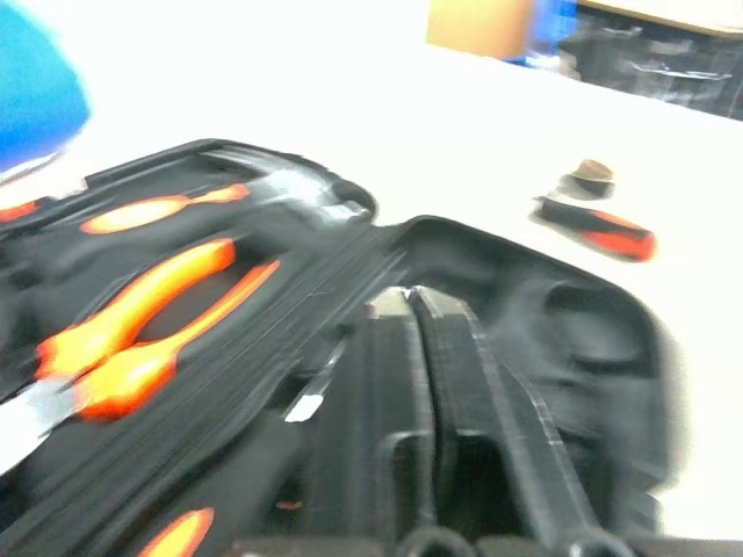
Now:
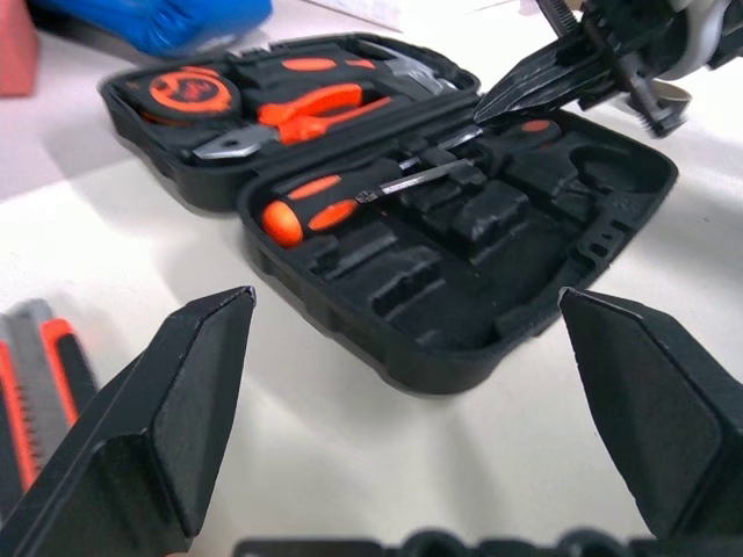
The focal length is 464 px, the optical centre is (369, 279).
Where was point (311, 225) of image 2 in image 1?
out of view
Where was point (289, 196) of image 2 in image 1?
out of view
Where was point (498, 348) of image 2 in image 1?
out of view
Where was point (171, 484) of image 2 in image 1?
on the gripper
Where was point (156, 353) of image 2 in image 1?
on the gripper
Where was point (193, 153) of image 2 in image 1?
out of view
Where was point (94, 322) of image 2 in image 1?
out of view
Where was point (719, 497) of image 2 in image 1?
on the gripper
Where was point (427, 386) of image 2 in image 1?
out of view
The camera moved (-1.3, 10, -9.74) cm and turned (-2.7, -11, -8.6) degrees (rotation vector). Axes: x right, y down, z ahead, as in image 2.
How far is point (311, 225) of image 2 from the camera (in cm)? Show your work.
Match in image 1: out of view, so can't triangulate
Estimated depth ~ 20.5 cm
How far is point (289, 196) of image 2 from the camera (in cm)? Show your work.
Match in image 1: out of view, so can't triangulate
Estimated depth ~ 21.2 cm
